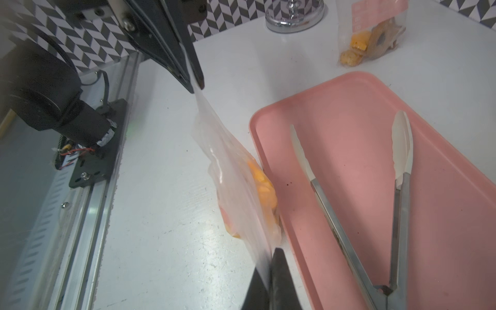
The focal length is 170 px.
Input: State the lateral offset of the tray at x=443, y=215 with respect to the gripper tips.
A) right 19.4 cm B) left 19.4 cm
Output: A)
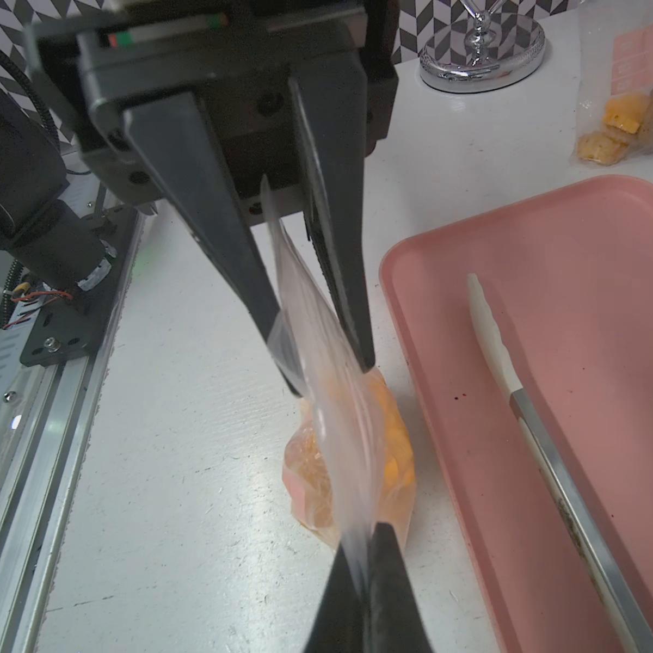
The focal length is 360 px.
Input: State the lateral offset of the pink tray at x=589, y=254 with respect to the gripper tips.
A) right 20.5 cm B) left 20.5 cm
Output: A)
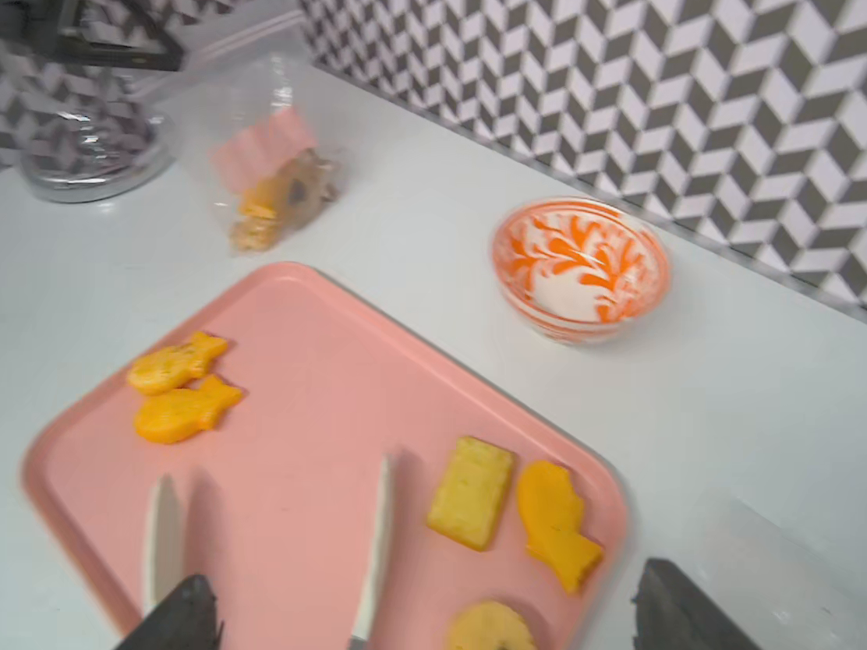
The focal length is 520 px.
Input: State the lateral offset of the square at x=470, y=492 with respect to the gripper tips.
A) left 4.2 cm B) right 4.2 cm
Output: B)
